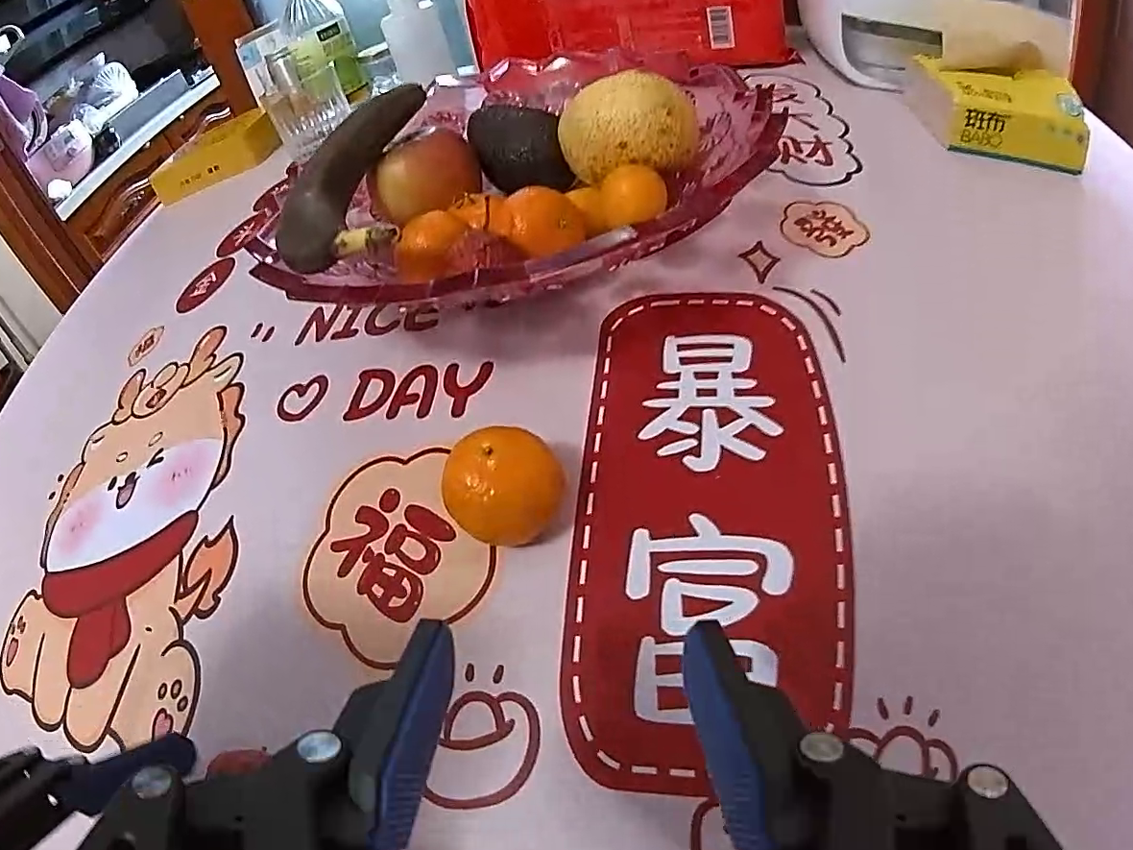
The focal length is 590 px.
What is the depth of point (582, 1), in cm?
36.9
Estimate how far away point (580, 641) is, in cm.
18.2
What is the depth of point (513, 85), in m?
0.33
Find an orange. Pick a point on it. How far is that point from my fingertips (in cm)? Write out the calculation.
Where the fingertips would meet: at (572, 641), depth ≈ 12.9 cm
Orange: at (505, 484), depth ≈ 18.4 cm
Ahead = object depth - fingertip depth = 18.4 - 12.9 = 5.5 cm
Right of the fingertips ≈ -2.1 cm
Down from the fingertips ≈ -3.5 cm
Total distance = √(ahead² + right² + down²) = √(5.5² + (-2.1)² + (-3.5)²) = 6.8 cm
